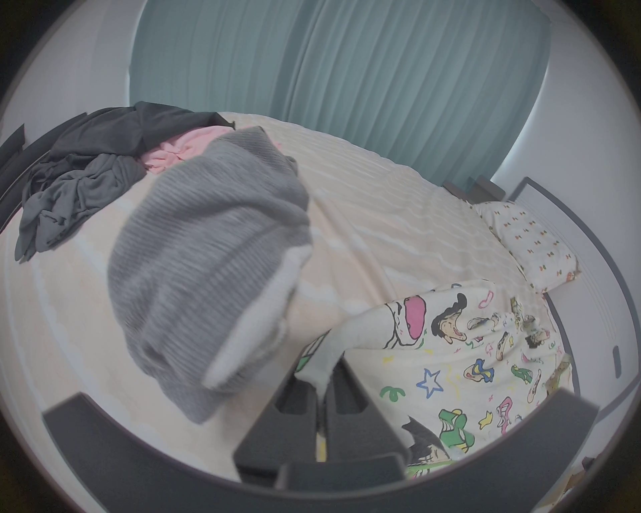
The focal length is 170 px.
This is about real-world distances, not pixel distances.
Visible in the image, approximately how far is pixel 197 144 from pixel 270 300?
12.80 inches

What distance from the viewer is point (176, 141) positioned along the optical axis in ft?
0.71

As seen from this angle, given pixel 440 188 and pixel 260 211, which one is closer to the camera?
pixel 260 211

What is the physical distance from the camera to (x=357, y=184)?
37.5 cm

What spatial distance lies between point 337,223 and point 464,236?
0.43m

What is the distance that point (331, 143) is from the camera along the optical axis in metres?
0.65

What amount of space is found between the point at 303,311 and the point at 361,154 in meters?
0.76

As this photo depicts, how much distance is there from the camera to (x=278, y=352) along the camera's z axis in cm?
11.0

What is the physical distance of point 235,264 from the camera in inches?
2.99

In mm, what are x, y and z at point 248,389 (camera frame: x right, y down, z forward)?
(-45, 84, 88)

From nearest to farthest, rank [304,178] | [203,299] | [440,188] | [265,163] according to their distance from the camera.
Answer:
[203,299], [265,163], [304,178], [440,188]

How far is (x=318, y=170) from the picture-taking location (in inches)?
14.45

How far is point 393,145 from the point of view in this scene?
3.449 feet

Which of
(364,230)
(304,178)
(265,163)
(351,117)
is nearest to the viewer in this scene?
(265,163)

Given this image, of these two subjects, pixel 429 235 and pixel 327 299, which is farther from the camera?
pixel 429 235

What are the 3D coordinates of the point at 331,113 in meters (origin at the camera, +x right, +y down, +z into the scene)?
(0.076, -0.953, 0.941)

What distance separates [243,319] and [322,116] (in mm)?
1313

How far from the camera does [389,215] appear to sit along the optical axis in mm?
309

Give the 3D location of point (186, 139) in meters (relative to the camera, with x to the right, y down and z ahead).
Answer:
(-0.239, -0.211, 0.225)

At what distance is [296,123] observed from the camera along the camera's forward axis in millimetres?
1006

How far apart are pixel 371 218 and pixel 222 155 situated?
23.4 cm

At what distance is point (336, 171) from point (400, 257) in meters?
0.28
